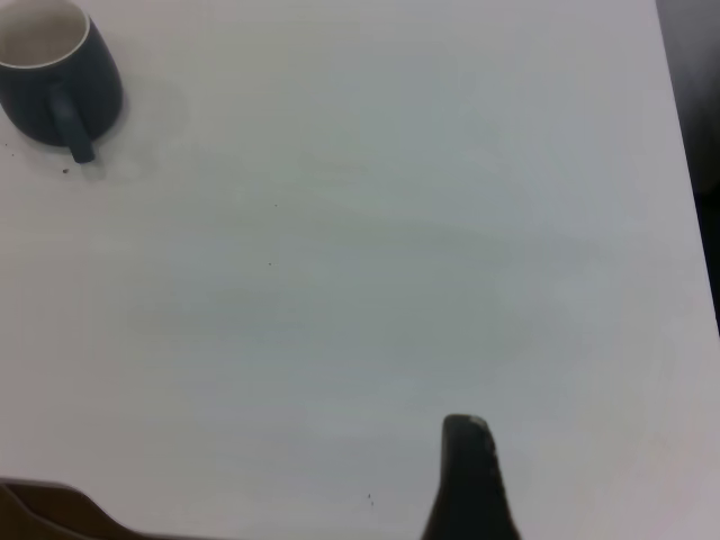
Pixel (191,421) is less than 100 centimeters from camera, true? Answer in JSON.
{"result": true}
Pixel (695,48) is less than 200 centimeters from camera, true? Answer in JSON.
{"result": true}
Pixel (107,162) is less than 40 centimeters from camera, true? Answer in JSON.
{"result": false}
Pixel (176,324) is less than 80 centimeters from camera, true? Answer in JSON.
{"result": true}
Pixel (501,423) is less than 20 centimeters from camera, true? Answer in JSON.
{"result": false}
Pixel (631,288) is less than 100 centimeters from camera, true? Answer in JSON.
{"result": true}
